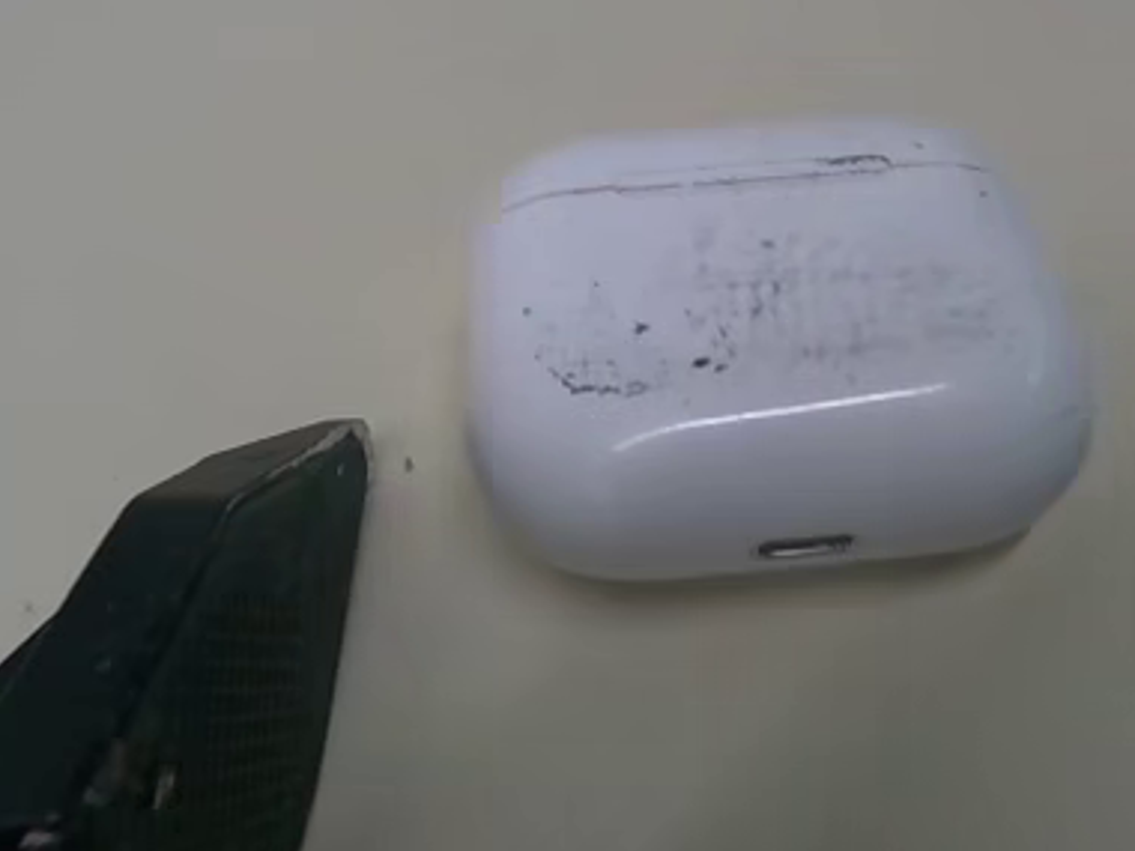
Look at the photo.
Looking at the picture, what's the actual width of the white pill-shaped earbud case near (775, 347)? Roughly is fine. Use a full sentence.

A grasp on the white pill-shaped earbud case near (775, 347) requires a jaw opening of about 5 centimetres.

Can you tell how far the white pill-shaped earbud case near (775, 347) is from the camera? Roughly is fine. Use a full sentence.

The camera is separated from the white pill-shaped earbud case near (775, 347) by 9 centimetres.

